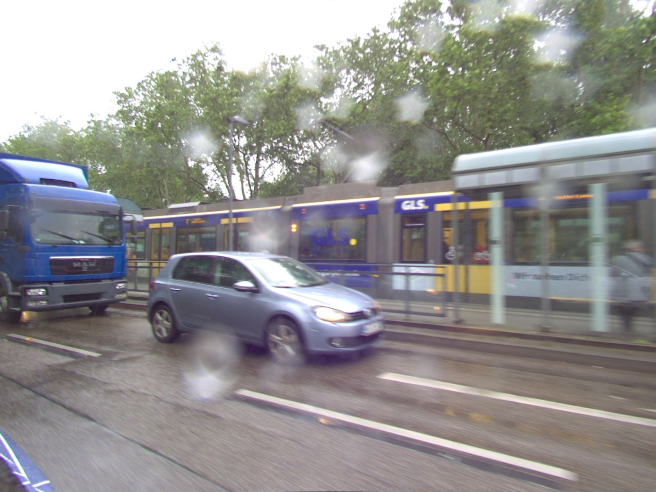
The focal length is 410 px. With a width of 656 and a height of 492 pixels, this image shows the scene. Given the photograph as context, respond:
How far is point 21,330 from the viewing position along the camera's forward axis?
27.2ft

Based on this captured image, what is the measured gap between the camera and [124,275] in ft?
33.0

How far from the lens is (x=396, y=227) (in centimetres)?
1057

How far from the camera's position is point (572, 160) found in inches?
234

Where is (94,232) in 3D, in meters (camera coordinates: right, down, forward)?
(-6.22, -0.34, 10.97)

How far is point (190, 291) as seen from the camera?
6.31m

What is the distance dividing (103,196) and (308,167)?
23.3m

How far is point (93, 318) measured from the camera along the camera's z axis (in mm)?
9363

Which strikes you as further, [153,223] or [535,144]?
[153,223]

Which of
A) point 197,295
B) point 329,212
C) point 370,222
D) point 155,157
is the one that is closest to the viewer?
point 197,295

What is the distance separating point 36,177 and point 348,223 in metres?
7.67

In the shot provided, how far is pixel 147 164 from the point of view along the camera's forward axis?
34809mm

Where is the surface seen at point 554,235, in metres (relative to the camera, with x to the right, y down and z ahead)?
(3.38, -0.15, 6.05)

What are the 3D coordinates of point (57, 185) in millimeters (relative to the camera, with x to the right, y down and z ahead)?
(-7186, -1575, 10928)

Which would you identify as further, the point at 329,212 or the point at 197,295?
the point at 329,212

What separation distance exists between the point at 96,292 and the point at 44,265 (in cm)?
123

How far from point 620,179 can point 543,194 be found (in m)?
1.19

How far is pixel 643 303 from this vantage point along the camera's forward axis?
18.4 feet

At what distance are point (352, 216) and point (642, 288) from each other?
6.93 meters

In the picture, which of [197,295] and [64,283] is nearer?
[197,295]

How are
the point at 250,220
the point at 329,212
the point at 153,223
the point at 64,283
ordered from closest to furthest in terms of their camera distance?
the point at 64,283, the point at 329,212, the point at 250,220, the point at 153,223

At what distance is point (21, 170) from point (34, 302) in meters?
3.17

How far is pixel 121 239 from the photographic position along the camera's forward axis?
1001 cm
